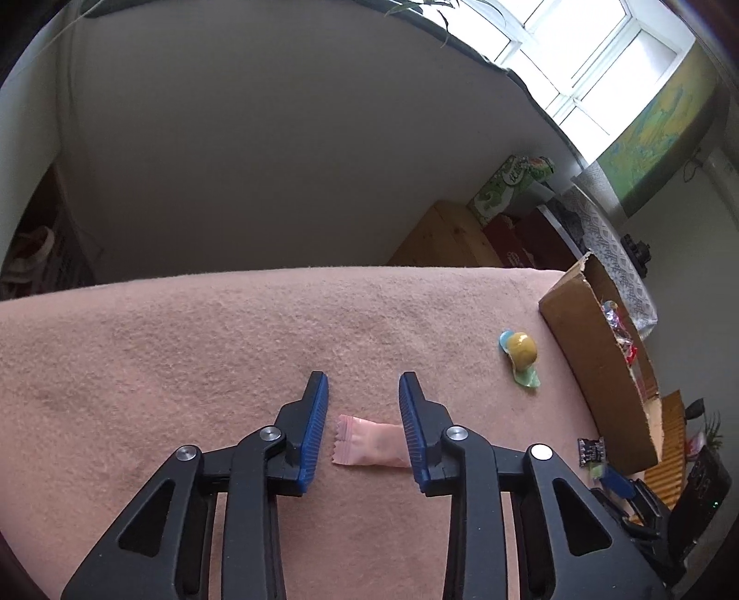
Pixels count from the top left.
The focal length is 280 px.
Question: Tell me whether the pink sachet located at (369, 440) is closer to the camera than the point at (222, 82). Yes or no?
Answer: yes

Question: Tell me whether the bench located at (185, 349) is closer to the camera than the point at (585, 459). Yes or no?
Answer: yes

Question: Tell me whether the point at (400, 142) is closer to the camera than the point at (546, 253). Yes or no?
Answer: yes

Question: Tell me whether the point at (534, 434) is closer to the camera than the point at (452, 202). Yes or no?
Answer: yes

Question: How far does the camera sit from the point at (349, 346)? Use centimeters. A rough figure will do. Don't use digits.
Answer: fourteen centimetres

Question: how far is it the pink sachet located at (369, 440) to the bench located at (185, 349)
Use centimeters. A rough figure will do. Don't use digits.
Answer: nine centimetres

